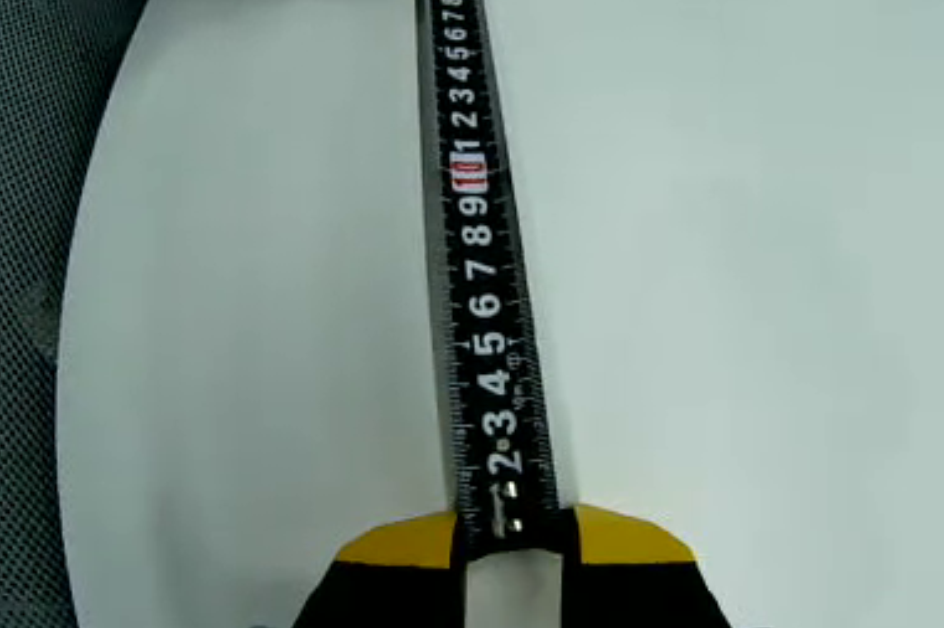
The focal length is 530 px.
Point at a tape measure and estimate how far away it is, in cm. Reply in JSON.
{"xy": [485, 338], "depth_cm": 12.2}
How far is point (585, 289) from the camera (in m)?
0.149
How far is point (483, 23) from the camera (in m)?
0.175
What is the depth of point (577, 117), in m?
0.171
